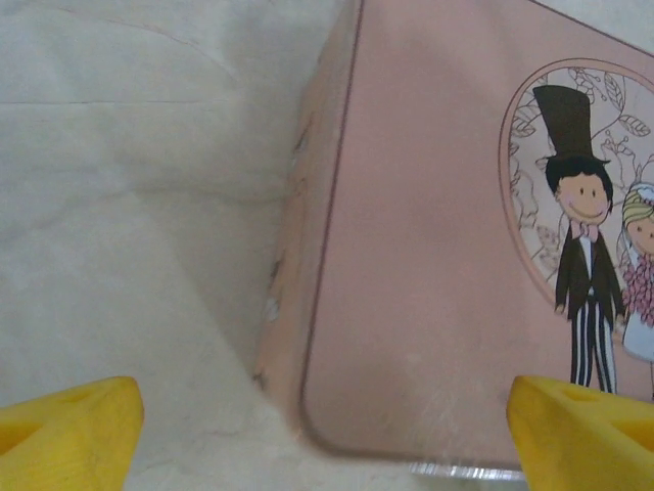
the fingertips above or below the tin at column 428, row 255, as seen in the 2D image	below
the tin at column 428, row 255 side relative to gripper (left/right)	right
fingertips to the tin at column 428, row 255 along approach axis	41 millimetres
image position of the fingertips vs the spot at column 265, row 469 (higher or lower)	higher
